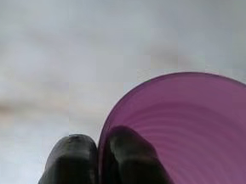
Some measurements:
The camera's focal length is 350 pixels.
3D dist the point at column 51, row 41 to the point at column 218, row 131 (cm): 78
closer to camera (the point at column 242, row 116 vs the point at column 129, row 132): point at column 129, row 132
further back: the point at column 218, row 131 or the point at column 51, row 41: point at column 51, row 41
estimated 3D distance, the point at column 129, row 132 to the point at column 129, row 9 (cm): 79
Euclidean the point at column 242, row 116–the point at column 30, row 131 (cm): 73
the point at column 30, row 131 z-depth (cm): 82
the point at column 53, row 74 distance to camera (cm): 85
